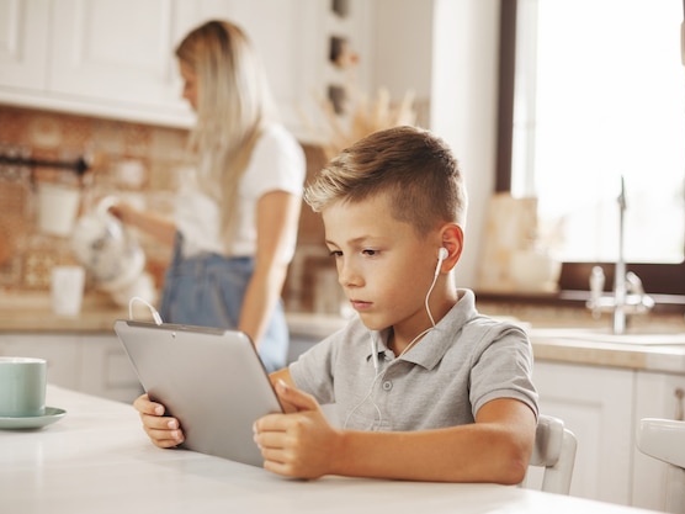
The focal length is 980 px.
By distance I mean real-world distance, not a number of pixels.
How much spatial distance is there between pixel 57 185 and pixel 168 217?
377 millimetres

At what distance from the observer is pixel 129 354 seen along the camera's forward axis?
1.17m

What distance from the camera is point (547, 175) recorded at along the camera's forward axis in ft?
10.6

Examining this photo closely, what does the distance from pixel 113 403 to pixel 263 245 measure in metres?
0.73

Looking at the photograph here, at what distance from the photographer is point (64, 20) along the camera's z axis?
2859 millimetres

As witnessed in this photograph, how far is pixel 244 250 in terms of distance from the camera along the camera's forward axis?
2.26 meters

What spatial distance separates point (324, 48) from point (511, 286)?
1044mm

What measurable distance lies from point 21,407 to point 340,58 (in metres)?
2.33

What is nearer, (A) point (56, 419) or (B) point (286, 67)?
(A) point (56, 419)

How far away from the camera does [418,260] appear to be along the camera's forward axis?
1251 millimetres

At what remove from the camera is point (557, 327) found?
2.79 m

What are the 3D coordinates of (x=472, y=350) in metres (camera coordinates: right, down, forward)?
(0.16, 0.11, 1.20)

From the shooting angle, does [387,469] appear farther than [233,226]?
No

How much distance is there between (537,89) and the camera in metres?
3.31

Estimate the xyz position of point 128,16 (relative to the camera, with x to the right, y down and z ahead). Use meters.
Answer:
(-0.65, -0.73, 2.97)

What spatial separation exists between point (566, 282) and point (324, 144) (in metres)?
0.92

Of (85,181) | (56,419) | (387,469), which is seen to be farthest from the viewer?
(85,181)

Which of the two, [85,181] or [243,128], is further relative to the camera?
[85,181]

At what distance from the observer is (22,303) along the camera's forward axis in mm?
3103

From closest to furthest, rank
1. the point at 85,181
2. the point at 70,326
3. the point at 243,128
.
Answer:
1. the point at 243,128
2. the point at 70,326
3. the point at 85,181

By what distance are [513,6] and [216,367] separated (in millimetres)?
2645

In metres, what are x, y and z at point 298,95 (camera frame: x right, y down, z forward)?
(-0.15, -0.54, 3.31)

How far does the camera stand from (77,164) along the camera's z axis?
3216 millimetres
